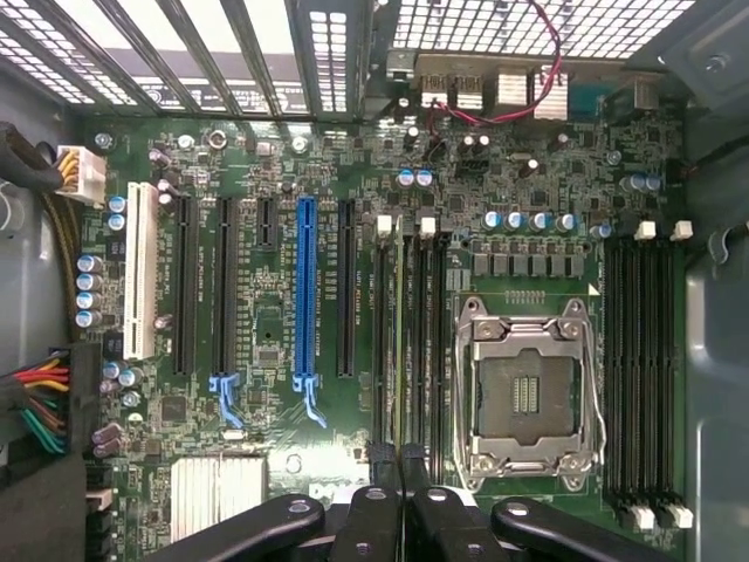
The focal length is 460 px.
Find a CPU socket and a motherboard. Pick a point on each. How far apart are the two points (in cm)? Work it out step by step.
CPU socket: pixel (529, 420), depth: about 24.3 cm
Motherboard: pixel (310, 295), depth: about 23.2 cm
Gap in the image plane: about 13.2 cm
Depth gap = 24.3 - 23.2 = 1.1 cm
Total distance = sqrt(gap in the image plane^2 + depth gap^2) = sqrt(13.2^2 + 1.1^2) = 13.2 cm
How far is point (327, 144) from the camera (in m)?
0.24
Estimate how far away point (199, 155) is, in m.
0.24
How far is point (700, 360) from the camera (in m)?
0.25
